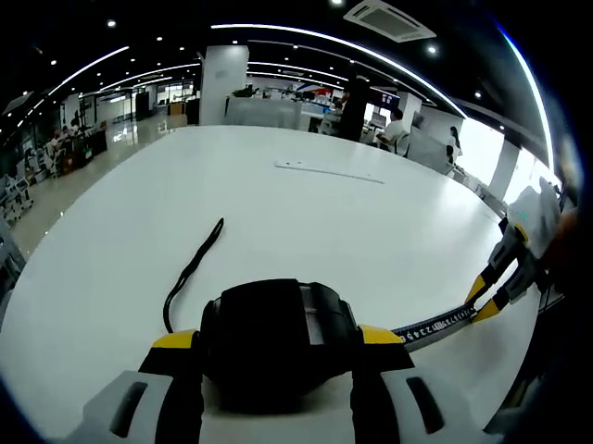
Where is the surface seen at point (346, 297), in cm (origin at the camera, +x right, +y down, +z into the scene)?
(6.0, 6.2, 18.2)

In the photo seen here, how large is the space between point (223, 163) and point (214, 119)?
565.8 centimetres

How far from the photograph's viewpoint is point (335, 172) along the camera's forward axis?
0.46 metres

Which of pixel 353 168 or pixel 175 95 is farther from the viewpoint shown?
pixel 175 95

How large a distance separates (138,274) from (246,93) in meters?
3.93

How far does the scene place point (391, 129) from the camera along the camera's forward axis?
221.8cm

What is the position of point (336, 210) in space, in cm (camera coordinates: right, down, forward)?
(8.2, -4.1, 31.0)

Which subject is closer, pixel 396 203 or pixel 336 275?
pixel 336 275

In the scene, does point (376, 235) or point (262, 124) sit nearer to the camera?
point (376, 235)

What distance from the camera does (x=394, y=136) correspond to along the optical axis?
2.16 metres

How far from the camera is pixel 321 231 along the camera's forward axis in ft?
0.85

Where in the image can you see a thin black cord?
(195,264)

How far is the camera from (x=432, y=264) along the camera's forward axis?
0.794 ft

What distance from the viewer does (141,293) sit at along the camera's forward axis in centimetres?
14.4

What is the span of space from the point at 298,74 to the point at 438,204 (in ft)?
21.88

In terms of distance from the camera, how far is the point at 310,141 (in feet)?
2.40

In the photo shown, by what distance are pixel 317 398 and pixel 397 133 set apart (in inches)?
116.73

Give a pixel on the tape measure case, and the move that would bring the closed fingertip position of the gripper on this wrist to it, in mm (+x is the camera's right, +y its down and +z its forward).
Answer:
(279, 324), offset (-6, -24, -45)

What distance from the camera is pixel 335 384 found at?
114 millimetres
